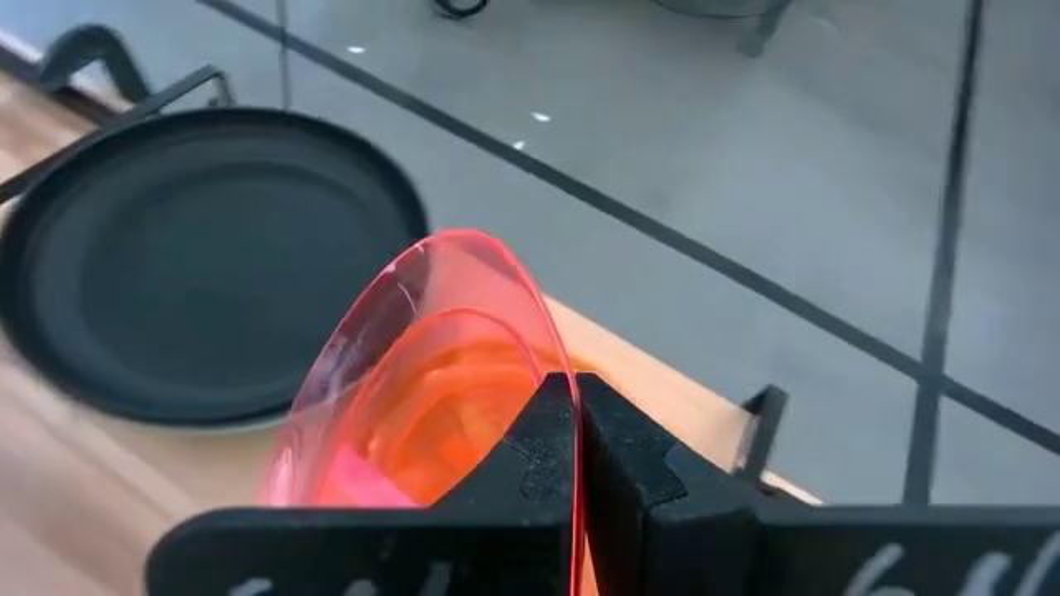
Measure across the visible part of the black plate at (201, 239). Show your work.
Actual span ≈ 19.1 cm
Opposite edges: (79, 398), (303, 117)
Apparent span = √((303 - 79)² + (398 - 117)²) = 359 px
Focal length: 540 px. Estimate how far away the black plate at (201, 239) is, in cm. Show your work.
Distance = focal length · actual span / apparent span = 540 · 19.1 / 359 = 28.7 cm
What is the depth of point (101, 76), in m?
0.561
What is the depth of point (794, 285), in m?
1.769
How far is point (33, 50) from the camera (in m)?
0.549
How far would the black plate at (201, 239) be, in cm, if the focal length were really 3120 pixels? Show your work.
Distance = focal length · actual span / apparent span = 3120 · 19.1 / 359 = 166.0 cm
